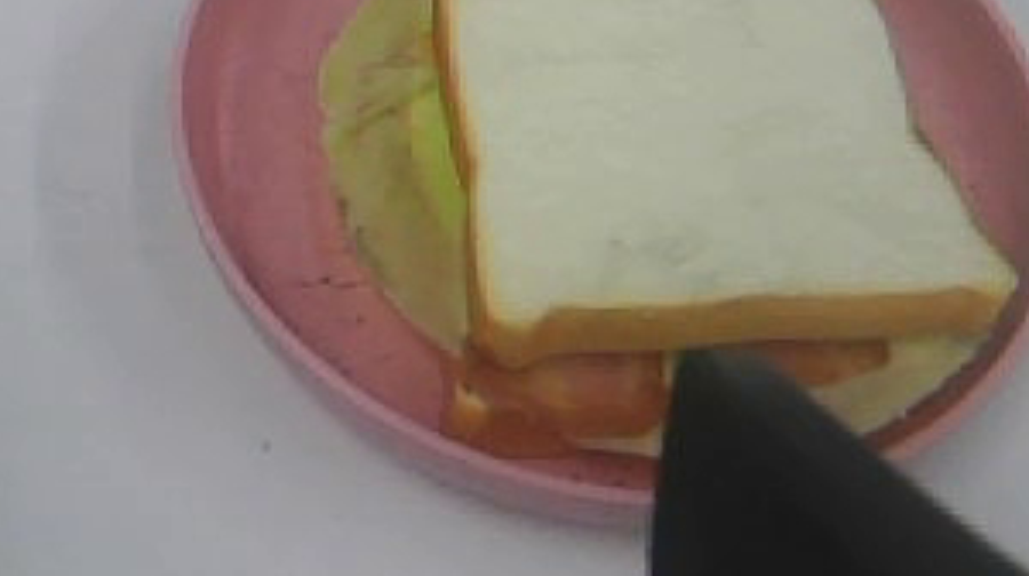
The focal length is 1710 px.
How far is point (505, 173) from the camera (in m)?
0.365
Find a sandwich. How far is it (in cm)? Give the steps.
Location: (680, 142)
Opposite edges: (391, 301), (889, 46)
Span in pixels = √((889 - 391)² + (301 - 46)²) = 559 px
True span ≈ 12.7 cm
Distance from the camera = focal length × true span / span in pixels = 1710 × 12.7 / 559 = 38.8 cm
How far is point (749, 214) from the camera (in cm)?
35.9
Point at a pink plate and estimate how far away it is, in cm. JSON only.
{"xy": [272, 15], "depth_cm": 44.5}
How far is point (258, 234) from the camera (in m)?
0.410
